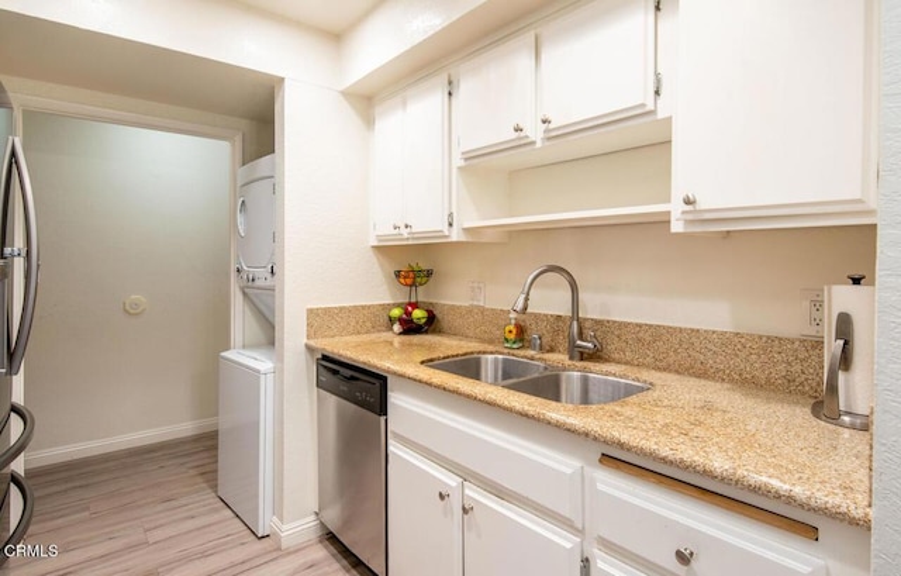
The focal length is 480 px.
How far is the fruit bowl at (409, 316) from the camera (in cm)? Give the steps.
Edge pixels: (388, 318), (436, 318)
Actual size: about 24.5 cm
Size in pixels = 436 - 388 = 48 px
Distance from the camera = focal length * actual size / size in pixels = 480 * 24.5 / 48 = 245.0 cm
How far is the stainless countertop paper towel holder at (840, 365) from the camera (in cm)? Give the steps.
Edge pixels: (841, 311), (860, 430)
Actual size: about 25.5 cm
Size in pixels = sqrt((860 - 841)^2 + (430 - 311)^2) = 121 px
Distance from the camera = focal length * actual size / size in pixels = 480 * 25.5 / 121 = 101.2 cm
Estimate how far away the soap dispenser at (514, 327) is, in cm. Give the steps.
Edge pixels: (512, 310), (512, 349)
Actual size: about 16.2 cm
Size in pixels = 349 - 310 = 39 px
Distance from the camera = focal length * actual size / size in pixels = 480 * 16.2 / 39 = 199.4 cm
